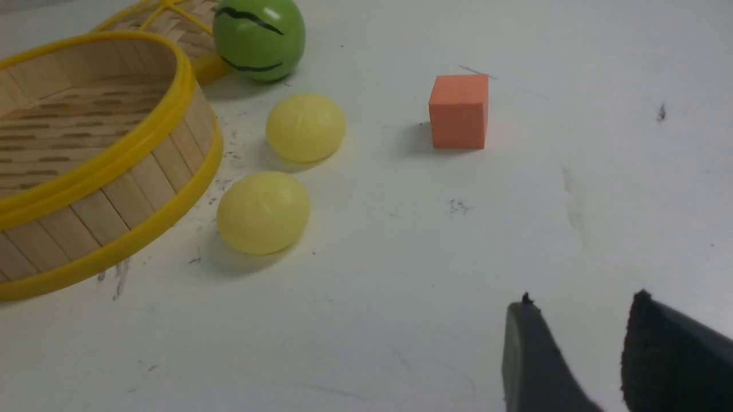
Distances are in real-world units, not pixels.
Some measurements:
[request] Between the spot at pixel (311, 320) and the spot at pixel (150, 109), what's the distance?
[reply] roughly 23.5 centimeters
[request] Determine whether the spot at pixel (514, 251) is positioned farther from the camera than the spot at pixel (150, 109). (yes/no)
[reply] no
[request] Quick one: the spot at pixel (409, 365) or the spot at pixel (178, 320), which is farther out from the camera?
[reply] the spot at pixel (178, 320)
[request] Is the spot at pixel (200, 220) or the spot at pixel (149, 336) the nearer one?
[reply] the spot at pixel (149, 336)
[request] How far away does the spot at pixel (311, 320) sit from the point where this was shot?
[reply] roughly 27.0 centimeters
